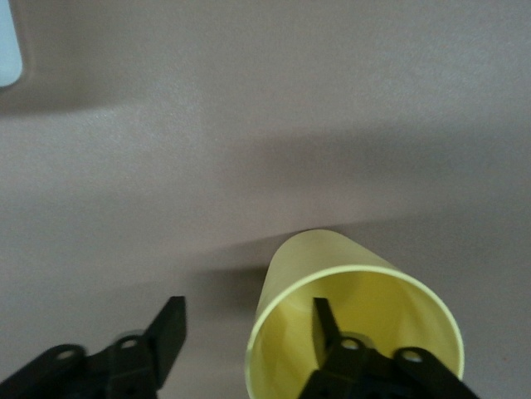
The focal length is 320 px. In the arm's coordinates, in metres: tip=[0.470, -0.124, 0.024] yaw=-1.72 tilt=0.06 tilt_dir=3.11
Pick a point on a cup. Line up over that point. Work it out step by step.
Cup: pixel (290, 282)
Spot straight below the gripper: (250, 297)
Offset right in the picture ≈ 0.019 m
Offset up in the picture ≈ 0.044 m
Picture right, in the arm's axes = (cos(yaw), sin(yaw)) = (cos(-1.72), sin(-1.72)) = (-0.149, -0.989)
Picture up, in the arm's axes = (-sin(yaw), cos(yaw)) = (0.989, -0.149)
Move = offset right × picture right + offset up × picture up = 0.019 × (-0.149, -0.989) + 0.044 × (0.989, -0.149) = (0.041, -0.025) m
Target = tip + move = (0.470, -0.124) + (0.041, -0.025) = (0.511, -0.149) m
Distance to move = √(0.041² + (-0.025)²) = 0.048 m
Lined up before the move (within 0.02 m)? 0.048 ≥ 0.02, so no
